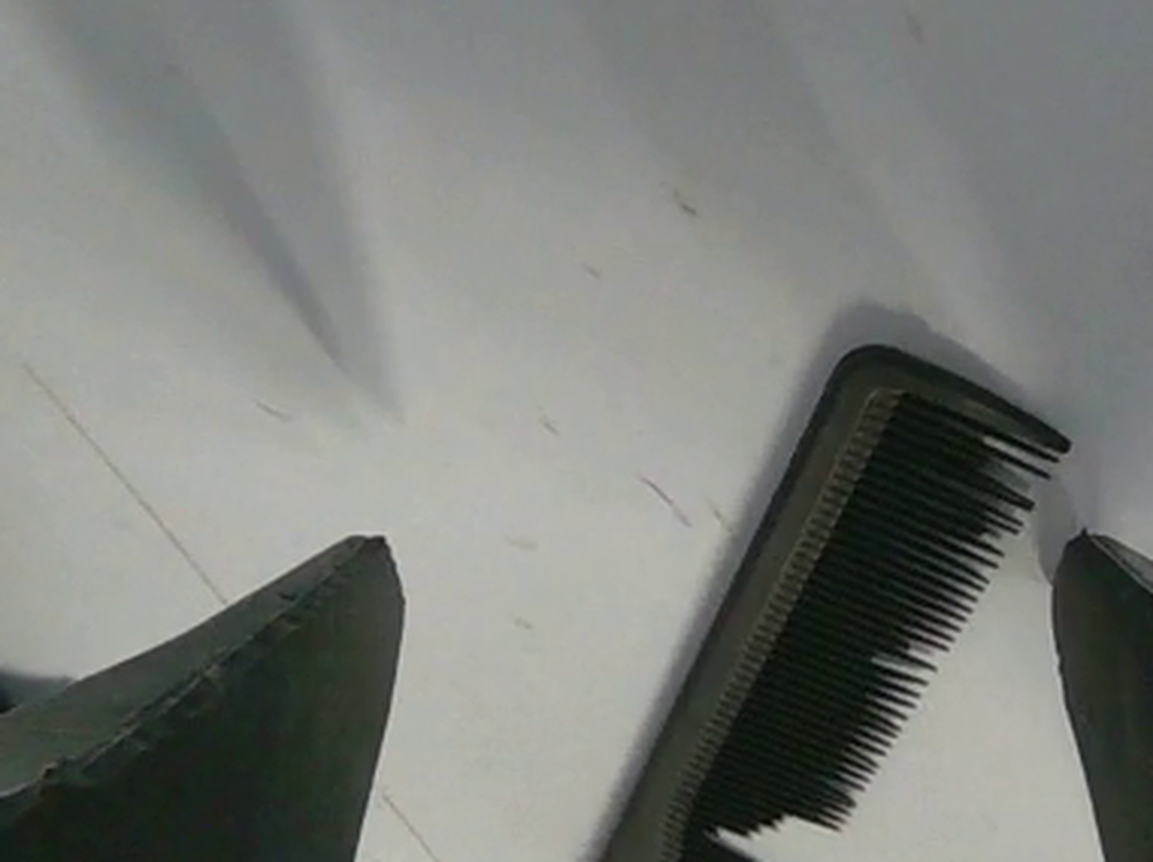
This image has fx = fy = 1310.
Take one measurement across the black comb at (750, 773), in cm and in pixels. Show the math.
True size ~ 2.7 cm
Edges: (667, 724), (839, 825)
Apparent size = sqrt((839 - 667)**2 + (825 - 724)**2) = 199 px
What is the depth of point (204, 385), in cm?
16.5
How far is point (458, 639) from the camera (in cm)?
17.4
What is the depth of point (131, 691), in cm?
9.6
